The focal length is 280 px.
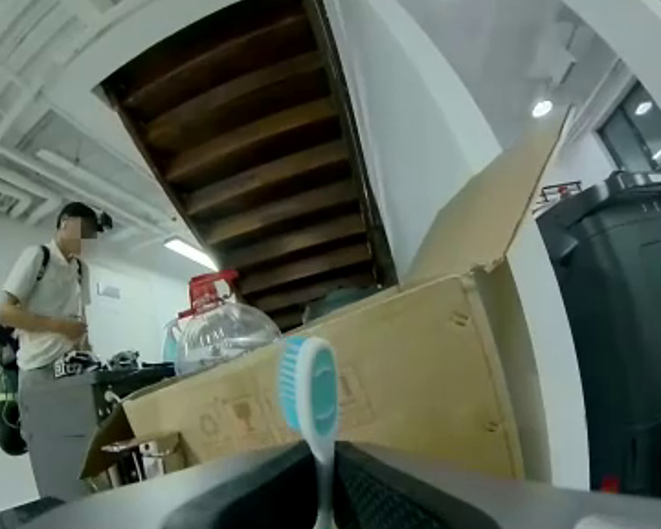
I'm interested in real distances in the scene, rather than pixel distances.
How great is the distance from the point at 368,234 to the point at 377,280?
49.9 centimetres

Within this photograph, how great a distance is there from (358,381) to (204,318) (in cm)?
38.3

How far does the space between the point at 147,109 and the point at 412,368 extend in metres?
1.932

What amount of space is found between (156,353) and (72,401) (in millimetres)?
2333

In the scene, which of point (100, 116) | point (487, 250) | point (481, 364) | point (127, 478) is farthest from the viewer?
point (100, 116)

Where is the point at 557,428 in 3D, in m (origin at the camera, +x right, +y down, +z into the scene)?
(0.447, 0.298, 0.389)

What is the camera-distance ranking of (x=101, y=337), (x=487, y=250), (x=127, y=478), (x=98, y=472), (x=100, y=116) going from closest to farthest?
(x=487, y=250) < (x=98, y=472) < (x=127, y=478) < (x=100, y=116) < (x=101, y=337)

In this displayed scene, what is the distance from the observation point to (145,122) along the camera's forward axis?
146.5 cm

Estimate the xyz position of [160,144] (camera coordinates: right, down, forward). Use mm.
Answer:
(-1022, -772, 1510)

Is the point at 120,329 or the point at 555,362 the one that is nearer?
the point at 555,362

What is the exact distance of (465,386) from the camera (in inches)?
9.65

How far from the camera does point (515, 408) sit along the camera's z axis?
535 mm

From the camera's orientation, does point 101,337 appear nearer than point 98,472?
No

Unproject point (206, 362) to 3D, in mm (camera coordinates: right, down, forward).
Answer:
(-226, 173, 450)

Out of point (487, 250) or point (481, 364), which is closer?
point (481, 364)

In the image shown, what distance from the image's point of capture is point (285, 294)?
2.433 m

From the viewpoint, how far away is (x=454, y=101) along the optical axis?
628mm

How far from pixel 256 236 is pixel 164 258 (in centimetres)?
179.0

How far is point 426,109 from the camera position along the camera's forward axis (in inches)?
28.42

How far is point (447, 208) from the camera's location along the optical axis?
70.1 cm

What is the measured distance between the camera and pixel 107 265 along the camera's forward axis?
221.6 cm

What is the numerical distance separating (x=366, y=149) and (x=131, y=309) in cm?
258.1

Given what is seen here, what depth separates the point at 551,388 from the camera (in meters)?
0.415
